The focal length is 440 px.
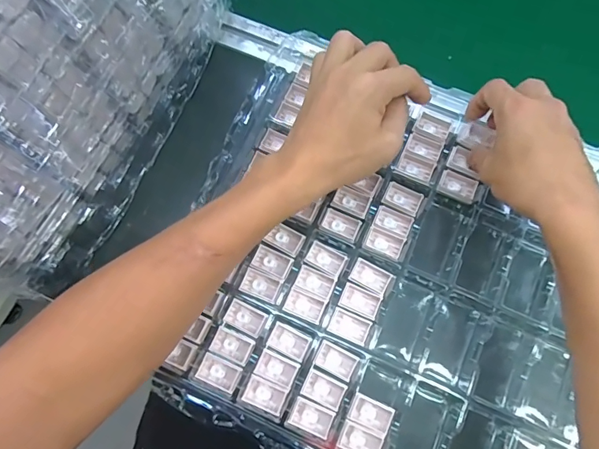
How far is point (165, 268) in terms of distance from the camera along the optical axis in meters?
0.287

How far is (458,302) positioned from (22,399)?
32.8 cm

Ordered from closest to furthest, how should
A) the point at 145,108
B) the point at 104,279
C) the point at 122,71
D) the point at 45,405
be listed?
1. the point at 45,405
2. the point at 104,279
3. the point at 122,71
4. the point at 145,108

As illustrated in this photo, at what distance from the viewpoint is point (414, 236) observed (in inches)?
15.83

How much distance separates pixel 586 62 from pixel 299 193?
906 millimetres

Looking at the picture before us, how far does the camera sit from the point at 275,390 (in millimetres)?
368

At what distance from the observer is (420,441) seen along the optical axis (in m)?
0.360

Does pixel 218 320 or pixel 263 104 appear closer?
pixel 218 320

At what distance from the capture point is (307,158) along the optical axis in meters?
0.310

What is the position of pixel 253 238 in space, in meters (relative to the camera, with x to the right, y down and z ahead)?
(-0.032, 0.010, 0.312)

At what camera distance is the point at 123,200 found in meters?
0.414

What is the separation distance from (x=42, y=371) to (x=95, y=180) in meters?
0.189

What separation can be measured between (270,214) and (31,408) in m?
0.177

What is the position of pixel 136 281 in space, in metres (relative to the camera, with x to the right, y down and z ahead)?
(-0.102, 0.036, 0.277)

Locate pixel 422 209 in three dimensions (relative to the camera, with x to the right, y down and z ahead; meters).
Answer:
(0.113, -0.014, 0.405)

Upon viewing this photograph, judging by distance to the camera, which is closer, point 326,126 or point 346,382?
point 326,126

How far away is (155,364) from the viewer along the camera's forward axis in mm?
300

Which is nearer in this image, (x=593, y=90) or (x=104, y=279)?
(x=104, y=279)

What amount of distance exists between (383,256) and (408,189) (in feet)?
0.234

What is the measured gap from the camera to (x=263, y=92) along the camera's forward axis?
41.4 centimetres

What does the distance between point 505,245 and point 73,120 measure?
1.225ft

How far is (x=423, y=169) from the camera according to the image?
42.1cm

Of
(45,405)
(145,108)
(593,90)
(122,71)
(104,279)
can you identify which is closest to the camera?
(45,405)
